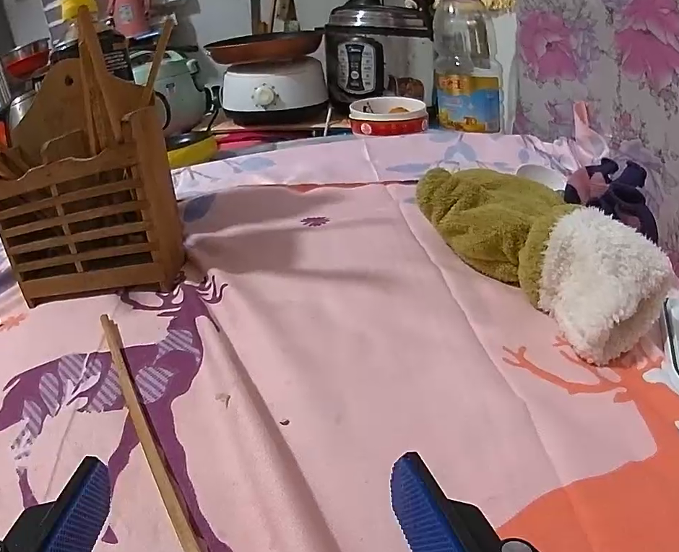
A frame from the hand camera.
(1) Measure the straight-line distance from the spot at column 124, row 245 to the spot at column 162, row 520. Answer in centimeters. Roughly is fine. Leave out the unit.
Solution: 22
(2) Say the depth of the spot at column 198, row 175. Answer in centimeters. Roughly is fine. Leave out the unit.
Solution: 56
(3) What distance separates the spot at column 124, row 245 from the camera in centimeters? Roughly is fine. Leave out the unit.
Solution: 30
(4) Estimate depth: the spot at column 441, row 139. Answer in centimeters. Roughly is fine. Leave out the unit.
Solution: 59
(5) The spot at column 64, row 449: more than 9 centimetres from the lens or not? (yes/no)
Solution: Yes.
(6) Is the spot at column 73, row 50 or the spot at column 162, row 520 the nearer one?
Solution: spot at column 162, row 520
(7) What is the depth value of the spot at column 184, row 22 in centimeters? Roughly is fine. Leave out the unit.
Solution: 203
